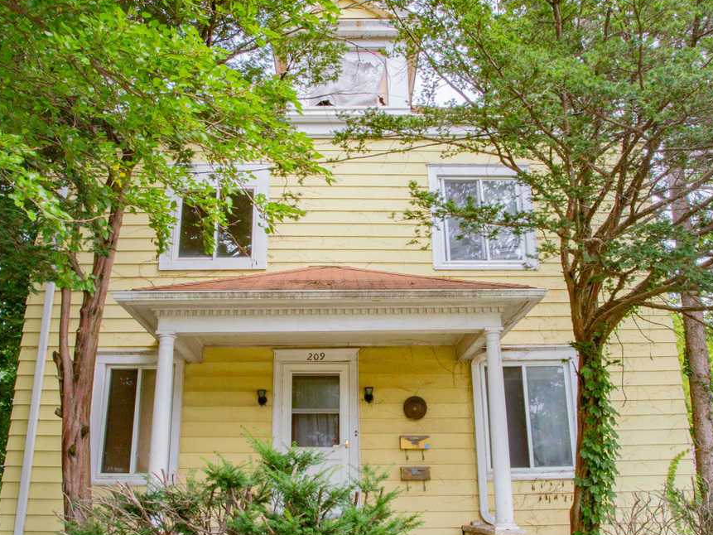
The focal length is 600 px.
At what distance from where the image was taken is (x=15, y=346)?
12.0m

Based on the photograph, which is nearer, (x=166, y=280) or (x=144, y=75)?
(x=144, y=75)

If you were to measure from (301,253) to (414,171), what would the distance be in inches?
80.3

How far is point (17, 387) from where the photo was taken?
24.8 feet

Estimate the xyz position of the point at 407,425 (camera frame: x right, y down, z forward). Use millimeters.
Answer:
(650, 2018, 7517)

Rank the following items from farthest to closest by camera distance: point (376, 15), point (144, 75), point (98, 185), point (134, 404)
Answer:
point (376, 15), point (134, 404), point (98, 185), point (144, 75)

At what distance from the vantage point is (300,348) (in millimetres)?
7685

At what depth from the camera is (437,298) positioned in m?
6.56

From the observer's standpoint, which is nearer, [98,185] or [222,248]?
[98,185]

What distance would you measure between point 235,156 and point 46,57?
150 centimetres

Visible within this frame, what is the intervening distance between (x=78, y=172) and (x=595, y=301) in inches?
210

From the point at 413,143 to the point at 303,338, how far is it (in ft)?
10.1

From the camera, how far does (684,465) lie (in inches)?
295

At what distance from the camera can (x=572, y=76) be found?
17.1ft

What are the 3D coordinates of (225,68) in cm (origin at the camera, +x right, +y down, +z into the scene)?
(-98, -147, 457)

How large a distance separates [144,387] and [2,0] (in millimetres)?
4970

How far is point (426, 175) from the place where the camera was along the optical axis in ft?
28.7

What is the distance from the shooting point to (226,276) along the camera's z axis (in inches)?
318

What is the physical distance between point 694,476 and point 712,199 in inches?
147

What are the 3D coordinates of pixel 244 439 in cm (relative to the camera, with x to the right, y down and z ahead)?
(-140, 217, 741)

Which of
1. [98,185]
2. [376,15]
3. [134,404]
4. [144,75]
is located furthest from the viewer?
[376,15]

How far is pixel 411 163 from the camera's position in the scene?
8773mm

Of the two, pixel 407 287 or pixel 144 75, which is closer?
pixel 144 75
